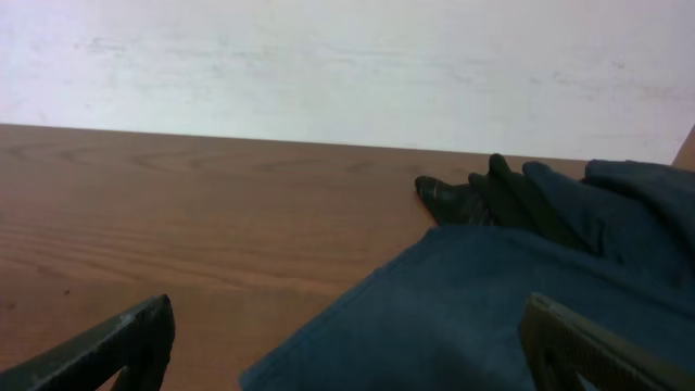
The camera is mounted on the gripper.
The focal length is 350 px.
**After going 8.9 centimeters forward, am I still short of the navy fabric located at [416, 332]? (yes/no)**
yes

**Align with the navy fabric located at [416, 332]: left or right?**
The navy fabric located at [416, 332]? right.

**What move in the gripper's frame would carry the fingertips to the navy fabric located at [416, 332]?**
You'd move 5.7 centimeters to the right, 14.7 centimeters down and 13.9 centimeters forward.

